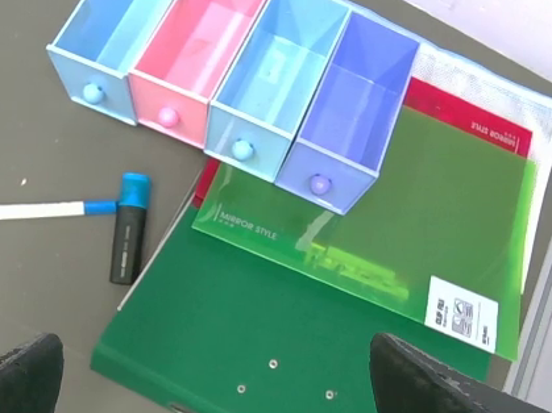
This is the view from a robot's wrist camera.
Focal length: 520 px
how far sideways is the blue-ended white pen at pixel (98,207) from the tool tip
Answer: 0.117 m left.
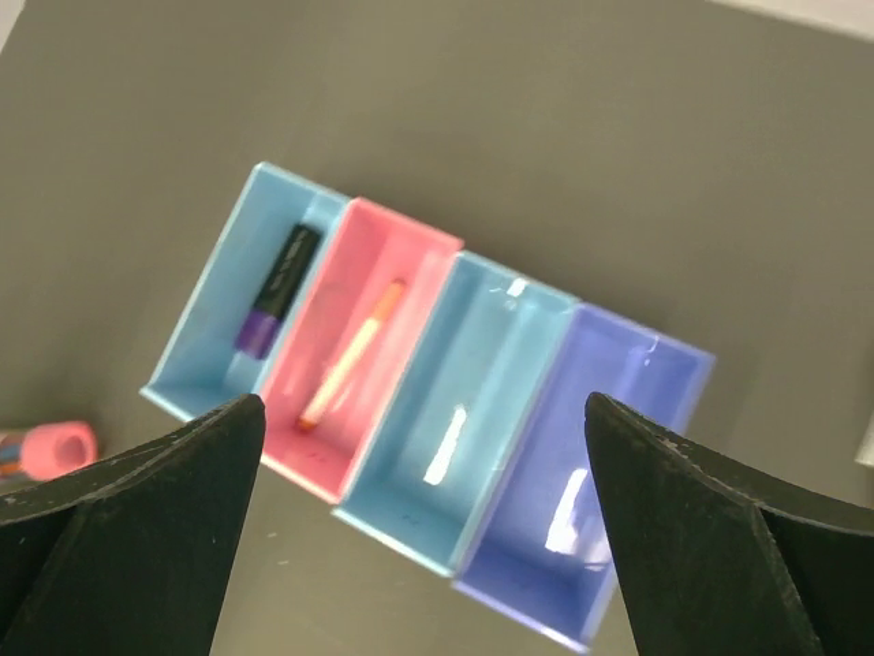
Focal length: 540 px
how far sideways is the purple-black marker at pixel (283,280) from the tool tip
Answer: 0.108 m left.
